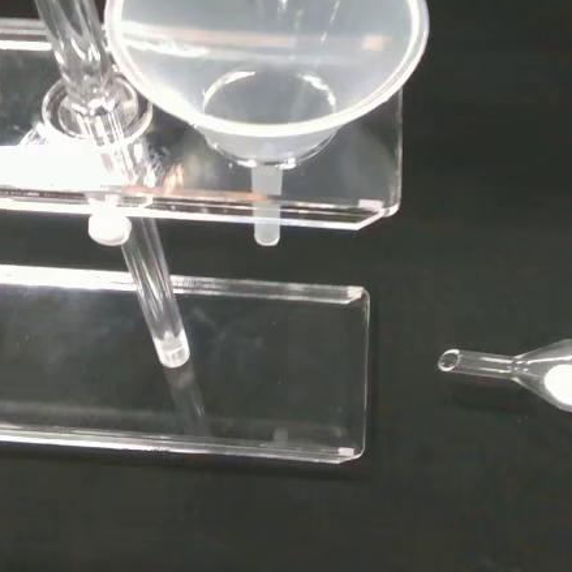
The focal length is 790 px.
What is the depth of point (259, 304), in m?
0.426
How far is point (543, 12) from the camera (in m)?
0.561
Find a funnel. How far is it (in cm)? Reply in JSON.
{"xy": [266, 44], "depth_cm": 25.8}
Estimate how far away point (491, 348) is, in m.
0.413
